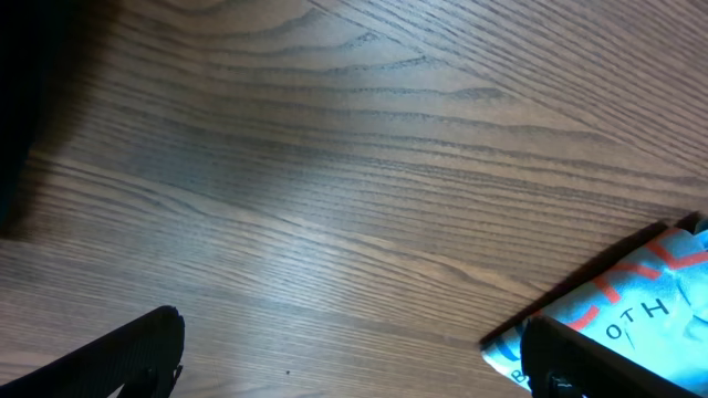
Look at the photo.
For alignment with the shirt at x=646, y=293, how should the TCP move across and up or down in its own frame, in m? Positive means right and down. 0.210, 0.101
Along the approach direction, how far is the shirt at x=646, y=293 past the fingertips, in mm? 130
